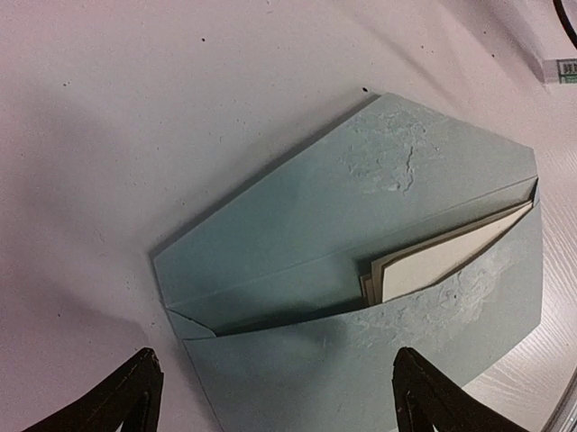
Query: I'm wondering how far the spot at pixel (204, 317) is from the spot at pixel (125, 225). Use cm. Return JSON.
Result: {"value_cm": 4.6}
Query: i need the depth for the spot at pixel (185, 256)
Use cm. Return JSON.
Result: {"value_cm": 11.0}
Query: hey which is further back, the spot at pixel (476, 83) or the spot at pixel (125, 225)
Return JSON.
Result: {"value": "spot at pixel (476, 83)"}
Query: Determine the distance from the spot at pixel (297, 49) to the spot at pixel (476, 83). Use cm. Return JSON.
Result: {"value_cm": 11.0}
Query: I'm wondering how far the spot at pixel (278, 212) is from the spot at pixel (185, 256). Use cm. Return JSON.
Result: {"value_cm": 3.9}
